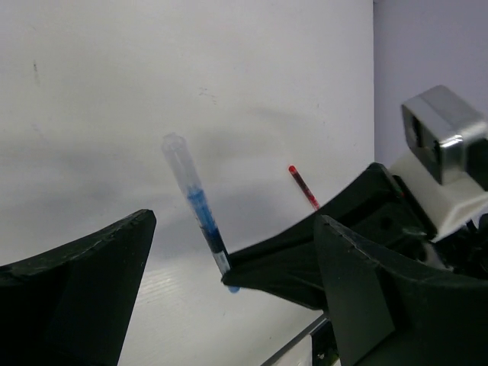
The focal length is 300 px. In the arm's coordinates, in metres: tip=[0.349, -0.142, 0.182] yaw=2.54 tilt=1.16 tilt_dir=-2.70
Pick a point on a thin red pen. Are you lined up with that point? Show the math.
Thin red pen: pixel (292, 169)
Going straight down, the gripper lands at: (200, 216)
Error right in the picture ≈ 0.301 m
Error up in the picture ≈ 0.054 m
Picture right, in the arm's axes = (cos(yaw), sin(yaw)) = (cos(2.54), sin(2.54)) = (-0.824, 0.566)
Picture up, in the arm's axes = (-sin(yaw), cos(yaw)) = (-0.566, -0.824)
Move = error right × picture right + error up × picture up = 0.301 × (-0.824, 0.566) + 0.054 × (-0.566, -0.824) = (-0.279, 0.126) m
New position = tip + move = (0.349, -0.142) + (-0.279, 0.126) = (0.070, -0.016) m
Length of the move = √((-0.279)² + 0.126²) = 0.306 m
Lined up (within 0.02 m)? 0.306 ≥ 0.02, so no
